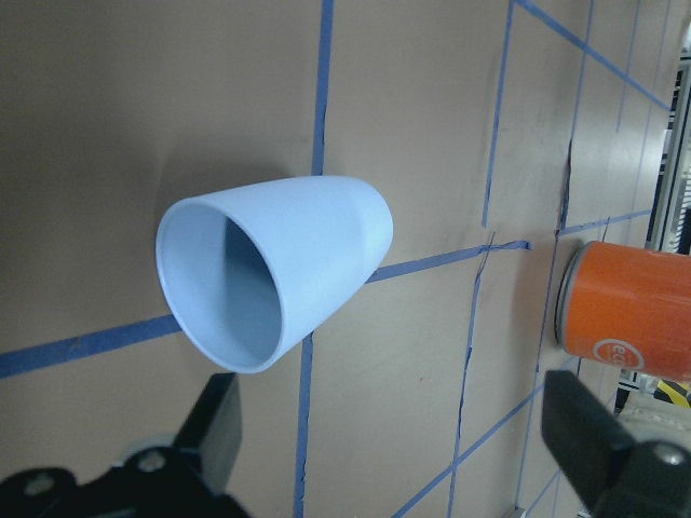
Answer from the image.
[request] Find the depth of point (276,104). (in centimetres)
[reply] 27.3 centimeters
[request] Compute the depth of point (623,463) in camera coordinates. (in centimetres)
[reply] 10.4 centimeters
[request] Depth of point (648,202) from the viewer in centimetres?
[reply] 114.6 centimeters
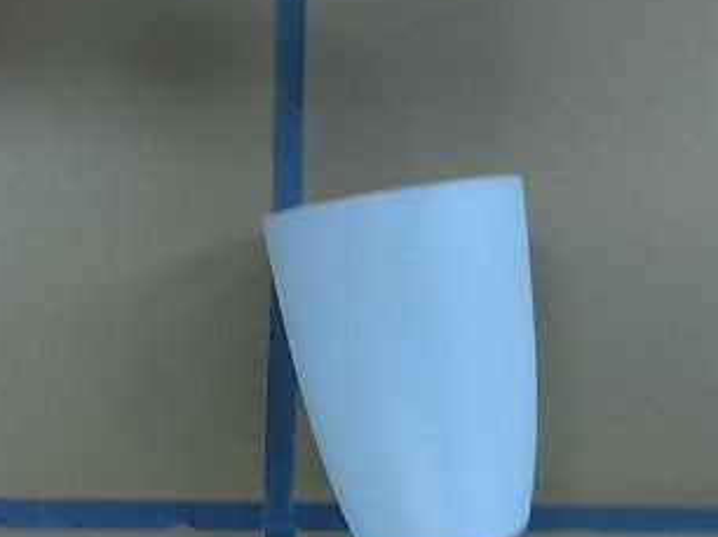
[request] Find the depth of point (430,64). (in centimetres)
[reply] 37.5 centimeters
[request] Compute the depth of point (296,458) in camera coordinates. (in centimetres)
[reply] 35.2 centimeters
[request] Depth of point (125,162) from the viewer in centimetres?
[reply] 35.2 centimeters
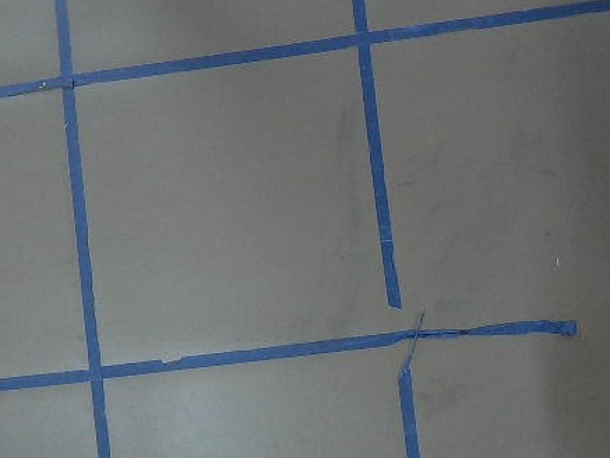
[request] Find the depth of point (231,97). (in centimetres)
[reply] 52.8 centimeters
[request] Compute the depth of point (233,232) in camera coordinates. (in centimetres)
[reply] 51.7 centimeters
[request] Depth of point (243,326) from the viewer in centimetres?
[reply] 50.9 centimeters
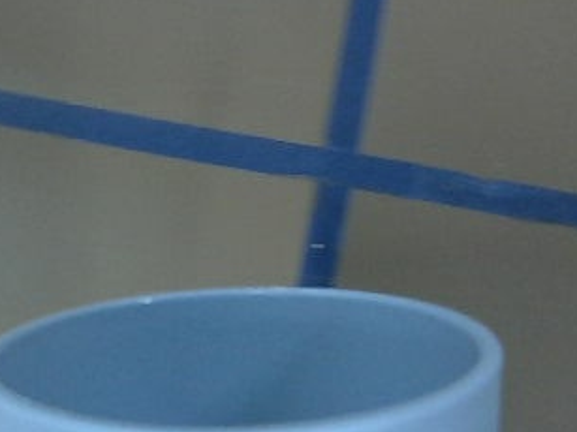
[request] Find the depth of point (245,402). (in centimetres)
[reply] 17.8 centimeters
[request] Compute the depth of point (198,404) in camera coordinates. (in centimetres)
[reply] 17.6 centimeters
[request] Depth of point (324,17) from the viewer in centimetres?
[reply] 25.3 centimeters
